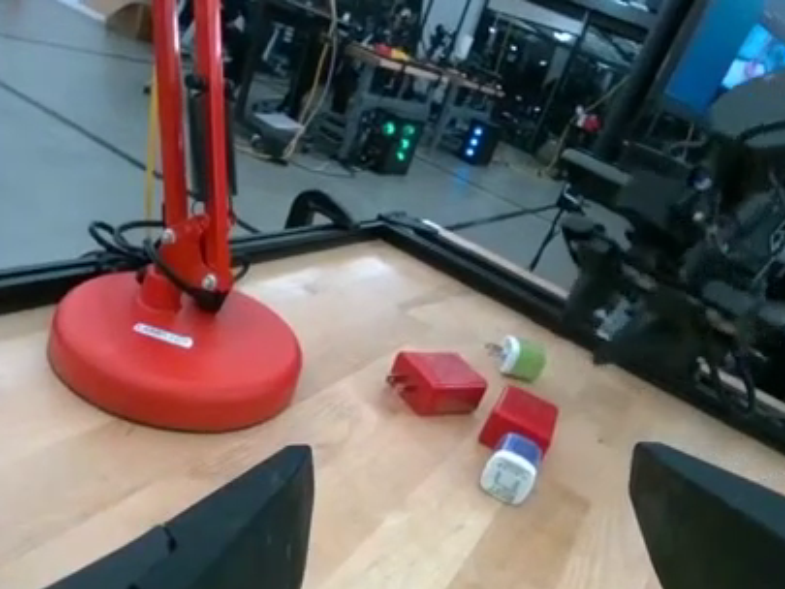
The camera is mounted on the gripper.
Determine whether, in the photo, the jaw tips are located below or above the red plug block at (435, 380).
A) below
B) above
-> A
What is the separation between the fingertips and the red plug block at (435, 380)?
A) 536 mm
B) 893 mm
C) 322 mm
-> C
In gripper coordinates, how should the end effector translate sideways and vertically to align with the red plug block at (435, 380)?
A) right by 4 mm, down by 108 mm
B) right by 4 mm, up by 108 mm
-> A
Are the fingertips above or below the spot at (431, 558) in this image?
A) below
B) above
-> B
